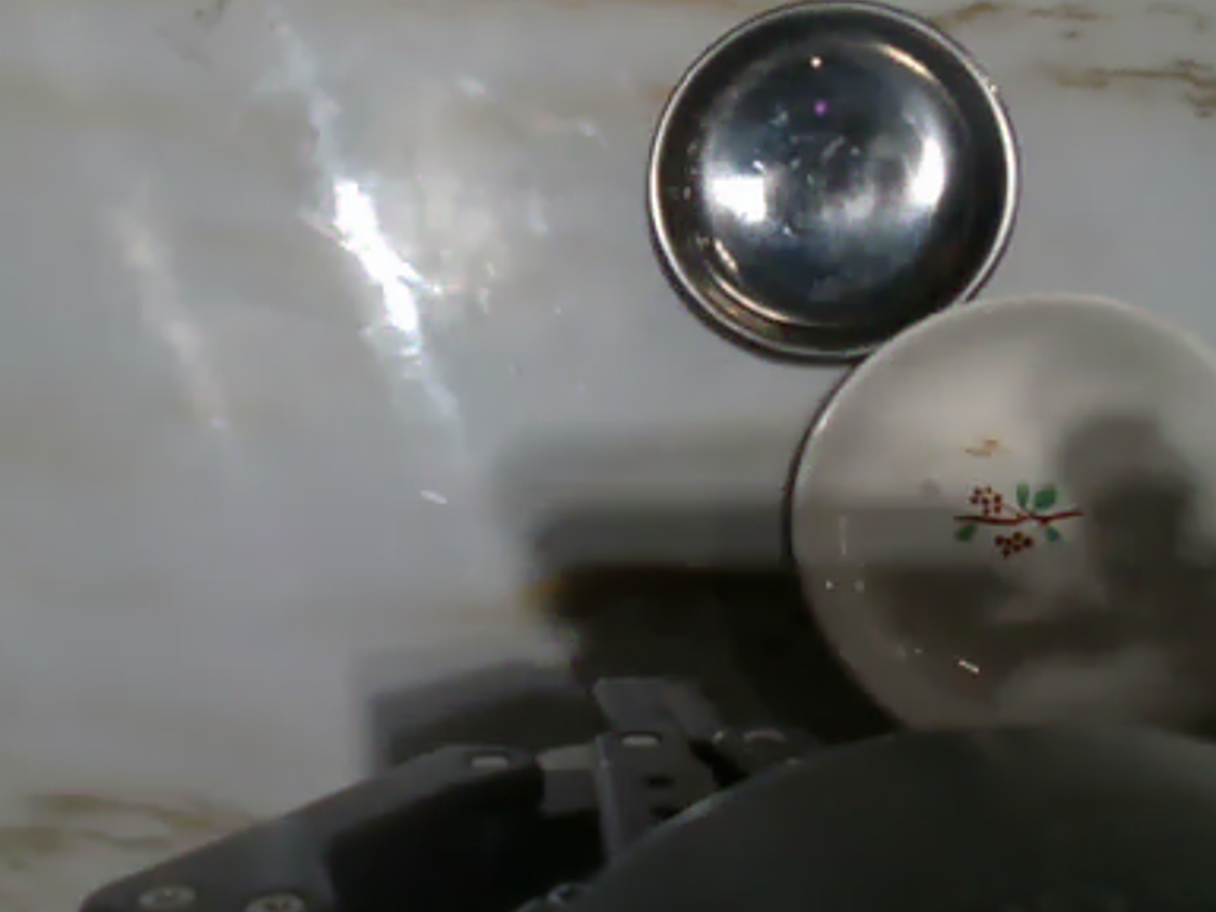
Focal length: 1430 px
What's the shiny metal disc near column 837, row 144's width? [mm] 78
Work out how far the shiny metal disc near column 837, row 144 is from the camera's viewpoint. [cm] 31.8
